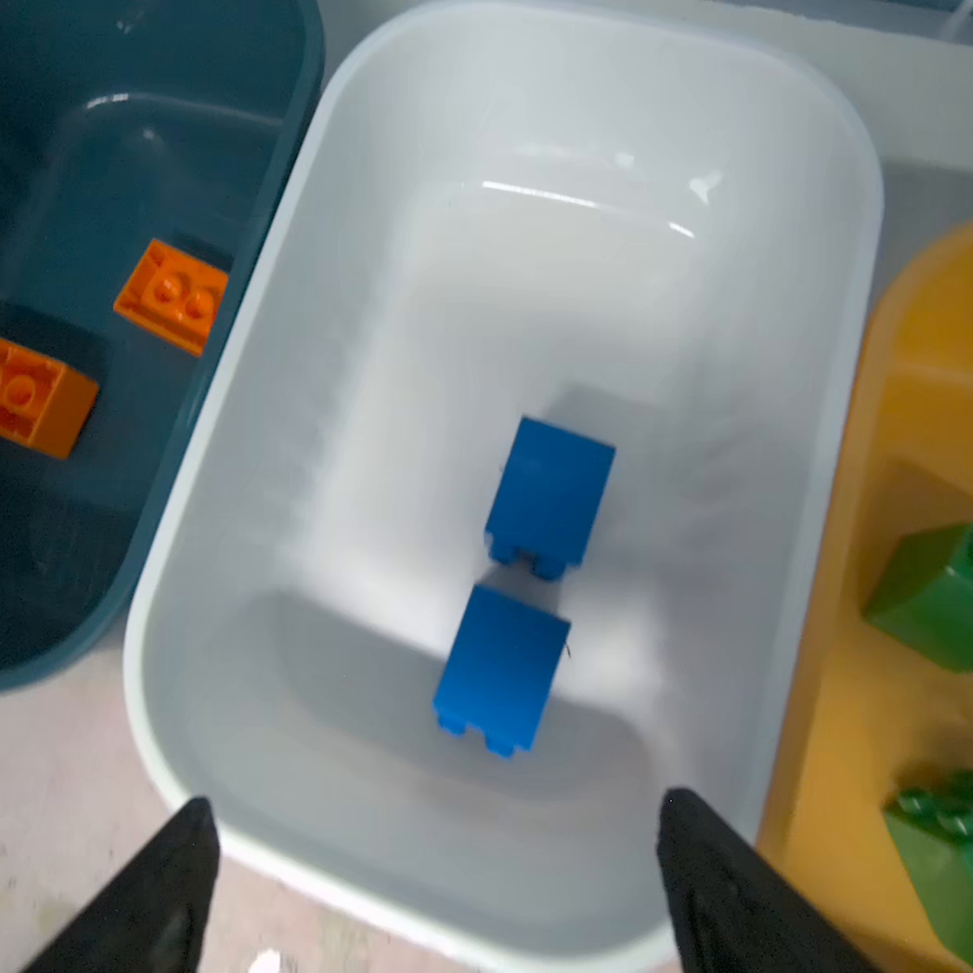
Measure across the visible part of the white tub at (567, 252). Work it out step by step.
Actual span ~ 16.4 cm
Edges: (202, 414), (815, 549)
Apparent span = sqrt((815 - 202)**2 + (549 - 414)**2) = 628 px
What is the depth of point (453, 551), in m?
0.208
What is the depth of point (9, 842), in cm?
20.9
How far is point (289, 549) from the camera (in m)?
0.208
